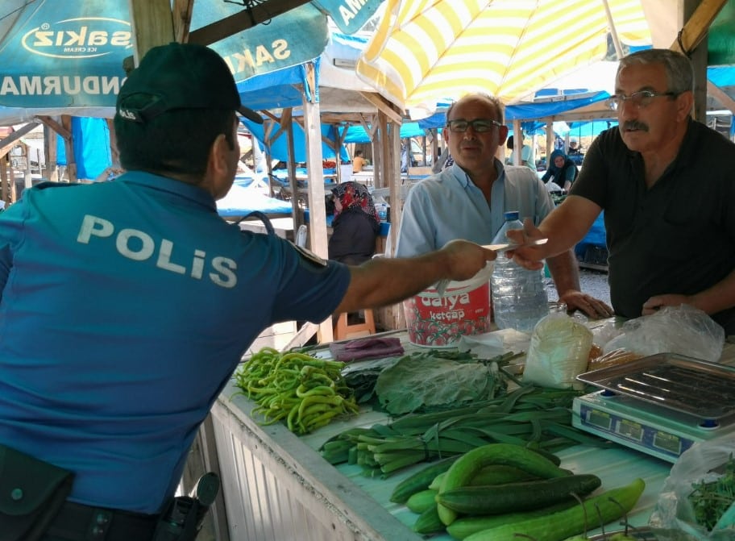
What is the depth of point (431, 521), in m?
1.476
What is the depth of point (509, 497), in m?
1.427
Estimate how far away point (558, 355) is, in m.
2.244
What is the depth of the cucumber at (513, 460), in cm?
155.8
